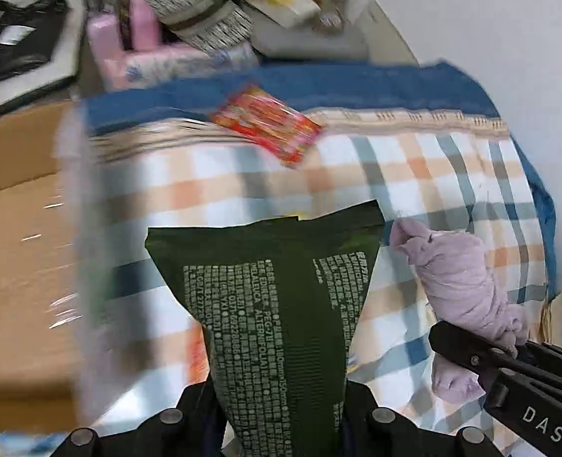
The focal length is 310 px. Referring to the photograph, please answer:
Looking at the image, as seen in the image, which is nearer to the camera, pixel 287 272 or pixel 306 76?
pixel 287 272

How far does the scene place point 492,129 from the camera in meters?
0.420

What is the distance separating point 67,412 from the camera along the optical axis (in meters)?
0.160

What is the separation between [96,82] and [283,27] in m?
0.658

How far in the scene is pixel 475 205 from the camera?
1.205 ft

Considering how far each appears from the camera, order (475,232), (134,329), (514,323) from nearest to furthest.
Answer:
(514,323) < (134,329) < (475,232)

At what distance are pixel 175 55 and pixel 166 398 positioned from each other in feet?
3.062

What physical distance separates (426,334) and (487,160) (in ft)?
1.008

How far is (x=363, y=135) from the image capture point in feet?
1.194

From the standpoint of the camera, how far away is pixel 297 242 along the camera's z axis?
0.307 feet

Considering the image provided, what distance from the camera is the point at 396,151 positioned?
0.366m

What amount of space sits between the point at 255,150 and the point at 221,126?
50mm

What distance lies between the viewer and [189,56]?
2.684 ft

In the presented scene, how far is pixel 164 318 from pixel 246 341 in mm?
212

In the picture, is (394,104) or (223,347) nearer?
(223,347)

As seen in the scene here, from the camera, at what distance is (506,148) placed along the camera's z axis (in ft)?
1.368

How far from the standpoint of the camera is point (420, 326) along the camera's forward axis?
31.3 centimetres

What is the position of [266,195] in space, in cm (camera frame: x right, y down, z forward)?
(-1.4, -3.4, 31.4)

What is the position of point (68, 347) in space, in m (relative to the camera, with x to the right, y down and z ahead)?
(-0.203, 0.105, 0.221)

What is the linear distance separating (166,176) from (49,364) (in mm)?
226

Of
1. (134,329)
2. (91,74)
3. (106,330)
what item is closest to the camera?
(106,330)

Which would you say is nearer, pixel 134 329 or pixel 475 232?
pixel 134 329

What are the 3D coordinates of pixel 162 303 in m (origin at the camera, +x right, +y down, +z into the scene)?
(-0.109, 0.067, 0.258)
